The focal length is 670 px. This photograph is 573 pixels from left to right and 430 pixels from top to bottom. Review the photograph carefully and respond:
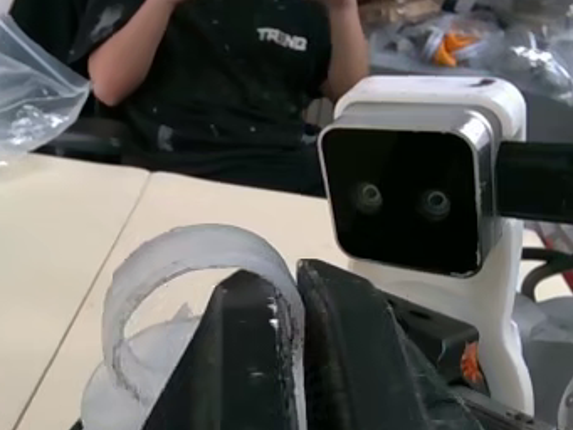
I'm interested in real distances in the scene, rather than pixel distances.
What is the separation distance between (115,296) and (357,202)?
0.309ft

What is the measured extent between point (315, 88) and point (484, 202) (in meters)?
0.986

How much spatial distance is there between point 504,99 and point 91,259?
0.404 metres

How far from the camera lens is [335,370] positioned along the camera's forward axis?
7.0 centimetres

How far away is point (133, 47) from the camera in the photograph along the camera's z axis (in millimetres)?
1024

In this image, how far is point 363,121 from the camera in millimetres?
171

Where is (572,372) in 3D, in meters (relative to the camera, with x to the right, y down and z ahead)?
(0.098, 0.055, 0.237)

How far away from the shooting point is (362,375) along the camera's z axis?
6.9 centimetres

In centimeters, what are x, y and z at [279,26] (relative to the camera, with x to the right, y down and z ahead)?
(-1.3, -30.3, 107.3)

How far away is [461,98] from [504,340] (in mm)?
67

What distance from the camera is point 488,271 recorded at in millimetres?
177

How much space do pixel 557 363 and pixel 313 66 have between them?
3.001 ft

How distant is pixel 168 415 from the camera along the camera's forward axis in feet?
0.214

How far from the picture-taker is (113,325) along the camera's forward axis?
0.095 m

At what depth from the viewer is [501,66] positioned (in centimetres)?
148.6

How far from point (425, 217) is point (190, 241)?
8.8 cm

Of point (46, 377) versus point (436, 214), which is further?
point (46, 377)

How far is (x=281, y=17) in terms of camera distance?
1071 mm

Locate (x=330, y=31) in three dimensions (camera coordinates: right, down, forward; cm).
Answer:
(6.8, -29.6, 108.5)

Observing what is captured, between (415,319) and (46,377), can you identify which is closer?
(415,319)
